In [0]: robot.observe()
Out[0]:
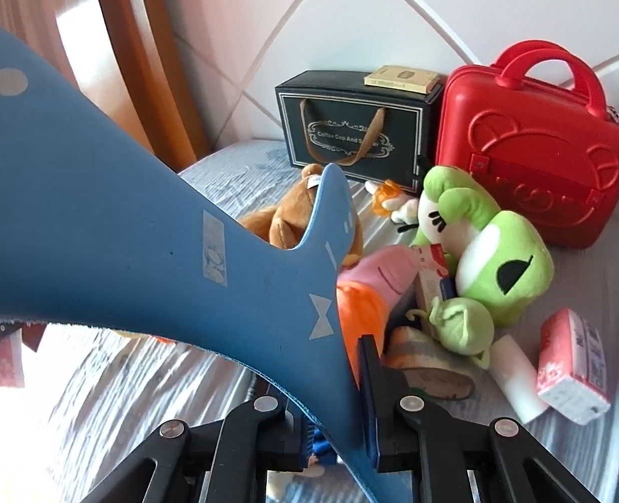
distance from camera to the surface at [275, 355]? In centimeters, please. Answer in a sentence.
The camera is separated from the surface at [275, 355] by 7.8 cm.
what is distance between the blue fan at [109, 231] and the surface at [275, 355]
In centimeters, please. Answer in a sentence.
From the blue fan at [109, 231] to the surface at [275, 355] it is 5.1 cm.
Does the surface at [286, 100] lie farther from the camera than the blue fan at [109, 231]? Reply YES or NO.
YES
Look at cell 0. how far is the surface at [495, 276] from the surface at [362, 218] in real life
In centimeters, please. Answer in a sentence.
Taking depth into account, the surface at [362, 218] and the surface at [495, 276] are 26.2 cm apart.
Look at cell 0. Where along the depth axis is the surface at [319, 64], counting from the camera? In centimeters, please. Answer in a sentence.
In camera coordinates, the surface at [319, 64] has a depth of 54.3 cm.
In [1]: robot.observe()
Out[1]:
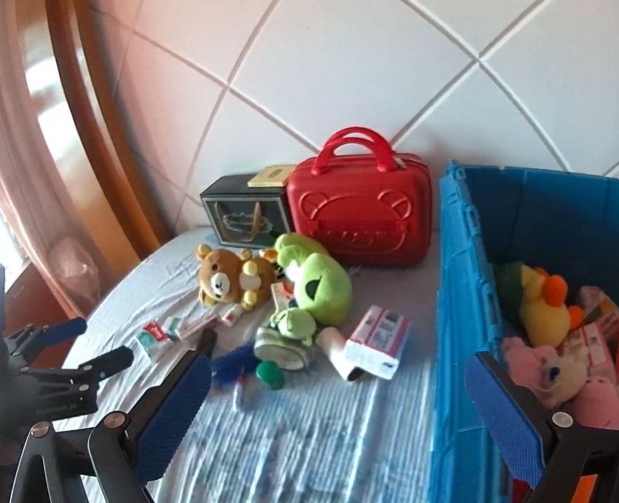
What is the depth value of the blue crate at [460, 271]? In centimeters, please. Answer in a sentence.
The blue crate at [460, 271] is at a depth of 25.7 cm.
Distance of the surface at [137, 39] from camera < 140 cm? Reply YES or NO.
YES
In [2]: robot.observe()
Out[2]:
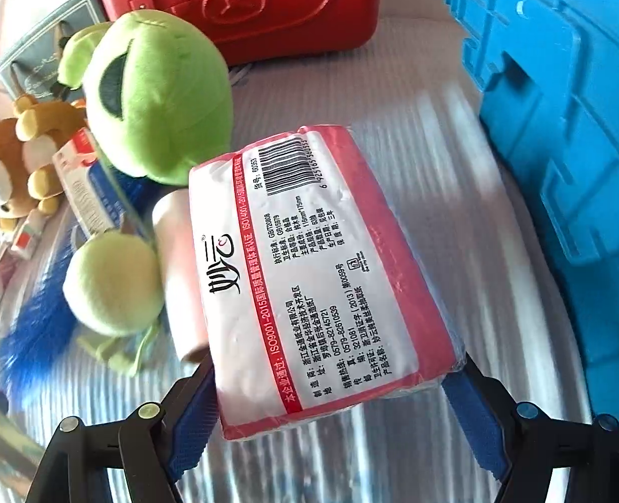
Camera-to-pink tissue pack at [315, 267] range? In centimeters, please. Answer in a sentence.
From the lens, the pink tissue pack at [315, 267] is about 9.3 cm away.
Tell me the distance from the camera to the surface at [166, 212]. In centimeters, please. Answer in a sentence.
Relative to the camera, the surface at [166, 212] sits at a depth of 17.3 cm.
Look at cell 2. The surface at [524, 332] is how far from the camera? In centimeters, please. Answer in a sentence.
In camera coordinates, the surface at [524, 332] has a depth of 15.4 cm.
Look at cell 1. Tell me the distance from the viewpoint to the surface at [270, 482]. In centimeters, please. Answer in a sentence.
Measured from the camera, the surface at [270, 482] is 37.5 cm away.
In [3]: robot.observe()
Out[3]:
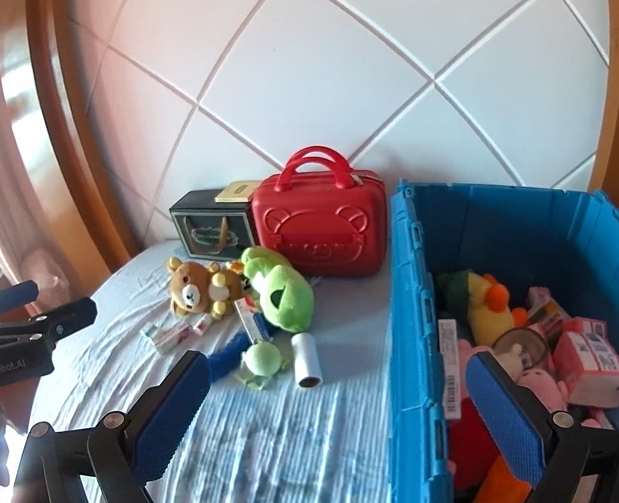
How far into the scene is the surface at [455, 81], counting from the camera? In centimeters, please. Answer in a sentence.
The z-distance from the camera to the surface at [455, 81] is 55.8 cm.
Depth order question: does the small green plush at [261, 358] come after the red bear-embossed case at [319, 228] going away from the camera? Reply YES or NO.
NO
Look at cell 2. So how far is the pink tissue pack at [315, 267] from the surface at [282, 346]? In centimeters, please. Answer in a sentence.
The distance separating the pink tissue pack at [315, 267] and the surface at [282, 346] is roughly 2.5 cm.
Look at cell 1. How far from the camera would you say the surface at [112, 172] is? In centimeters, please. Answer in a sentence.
Relative to the camera, the surface at [112, 172] sits at a depth of 88.5 cm.
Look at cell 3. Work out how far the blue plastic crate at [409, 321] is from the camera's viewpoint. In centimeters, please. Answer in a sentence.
The blue plastic crate at [409, 321] appears at a camera distance of 27.0 cm.
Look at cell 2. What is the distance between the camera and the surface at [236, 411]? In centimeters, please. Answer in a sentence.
The range from the camera to the surface at [236, 411] is 7.9 cm.
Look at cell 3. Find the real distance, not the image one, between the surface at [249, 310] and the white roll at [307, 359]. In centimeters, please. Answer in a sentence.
The distance separating the surface at [249, 310] and the white roll at [307, 359] is roughly 17.1 cm.
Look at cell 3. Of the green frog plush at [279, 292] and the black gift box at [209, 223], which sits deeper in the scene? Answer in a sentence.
Of the green frog plush at [279, 292] and the black gift box at [209, 223], the camera is farther from the black gift box.
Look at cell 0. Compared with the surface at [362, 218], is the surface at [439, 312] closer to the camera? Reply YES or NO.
YES
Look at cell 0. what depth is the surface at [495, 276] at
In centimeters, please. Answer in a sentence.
The picture puts the surface at [495, 276] at a depth of 26.5 cm.
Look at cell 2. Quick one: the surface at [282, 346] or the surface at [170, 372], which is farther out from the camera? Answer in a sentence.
Between the surface at [170, 372] and the surface at [282, 346], the greater distance from the camera belongs to the surface at [170, 372].
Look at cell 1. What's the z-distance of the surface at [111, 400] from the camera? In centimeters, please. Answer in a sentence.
The depth at the surface at [111, 400] is 54.1 cm.
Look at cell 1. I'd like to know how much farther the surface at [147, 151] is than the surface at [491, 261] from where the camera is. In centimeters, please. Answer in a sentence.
The camera's distance to the surface at [147, 151] is greater than its distance to the surface at [491, 261] by 46.6 cm.
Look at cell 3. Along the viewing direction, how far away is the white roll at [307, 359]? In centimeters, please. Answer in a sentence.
The depth at the white roll at [307, 359] is 54.0 cm.
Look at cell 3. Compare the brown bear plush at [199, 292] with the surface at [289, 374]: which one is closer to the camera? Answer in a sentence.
Of the brown bear plush at [199, 292] and the surface at [289, 374], the one in front from the camera's view is the surface at [289, 374].
